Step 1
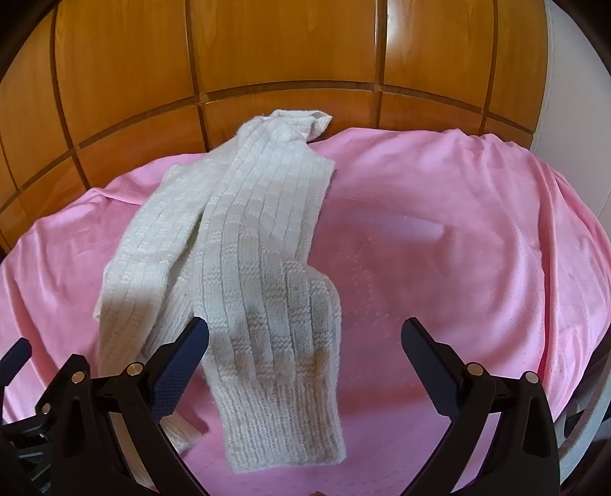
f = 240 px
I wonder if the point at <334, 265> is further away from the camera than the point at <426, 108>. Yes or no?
No.
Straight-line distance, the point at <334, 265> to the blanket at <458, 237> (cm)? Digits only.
17.0
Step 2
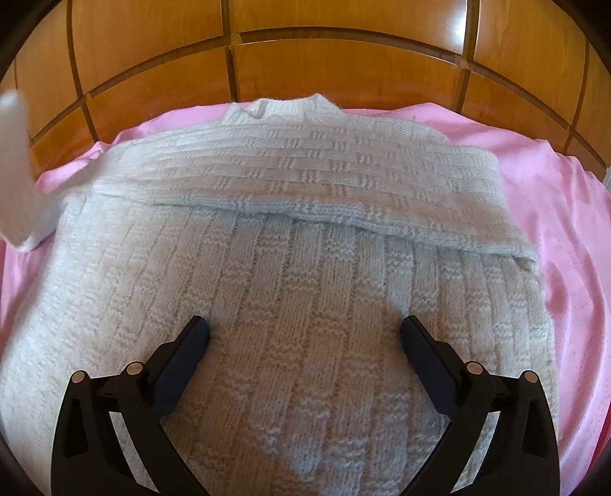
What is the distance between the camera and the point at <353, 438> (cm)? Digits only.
7.3
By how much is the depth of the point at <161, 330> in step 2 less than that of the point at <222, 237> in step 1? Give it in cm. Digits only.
10.6
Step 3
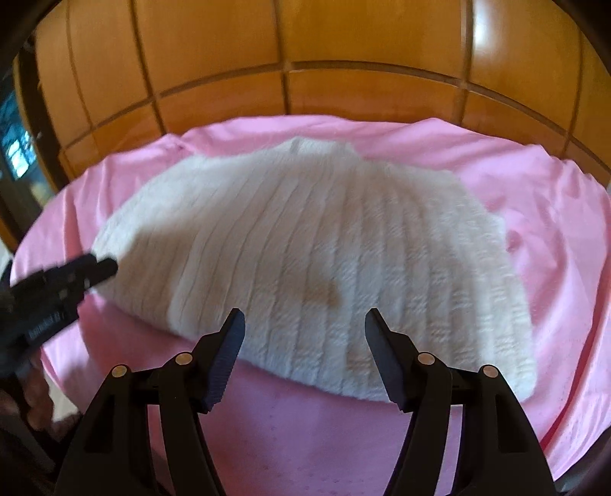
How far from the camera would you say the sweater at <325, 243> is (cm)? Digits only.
18.7
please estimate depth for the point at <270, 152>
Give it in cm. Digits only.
28.6
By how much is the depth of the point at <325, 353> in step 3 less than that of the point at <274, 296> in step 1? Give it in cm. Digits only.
2.7
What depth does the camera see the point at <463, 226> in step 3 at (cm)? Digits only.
18.6
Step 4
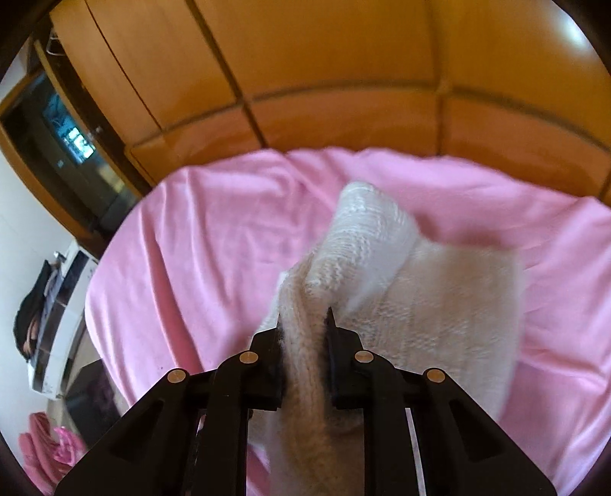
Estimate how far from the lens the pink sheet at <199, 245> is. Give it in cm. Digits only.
40.1
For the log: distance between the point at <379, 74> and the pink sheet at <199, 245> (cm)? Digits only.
41.6
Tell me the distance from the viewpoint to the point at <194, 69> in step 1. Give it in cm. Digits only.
29.9
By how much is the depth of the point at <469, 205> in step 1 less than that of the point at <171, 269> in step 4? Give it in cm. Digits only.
9.4
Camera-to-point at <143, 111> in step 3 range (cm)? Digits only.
46.2
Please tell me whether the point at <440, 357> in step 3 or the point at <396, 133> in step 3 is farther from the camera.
point at <396, 133> in step 3
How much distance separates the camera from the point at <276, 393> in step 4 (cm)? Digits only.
6.1
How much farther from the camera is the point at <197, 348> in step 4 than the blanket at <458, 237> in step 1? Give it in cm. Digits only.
4.5
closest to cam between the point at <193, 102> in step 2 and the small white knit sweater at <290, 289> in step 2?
small white knit sweater at <290, 289> in step 2
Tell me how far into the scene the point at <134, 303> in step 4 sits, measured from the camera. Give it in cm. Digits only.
36.0
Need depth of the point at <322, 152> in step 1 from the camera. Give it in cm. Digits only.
37.1
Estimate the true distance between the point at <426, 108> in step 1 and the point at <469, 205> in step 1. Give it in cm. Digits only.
29.1
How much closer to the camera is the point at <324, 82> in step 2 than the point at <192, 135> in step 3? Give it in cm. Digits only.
16.0
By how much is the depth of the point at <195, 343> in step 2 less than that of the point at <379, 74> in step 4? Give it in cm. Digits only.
17.2
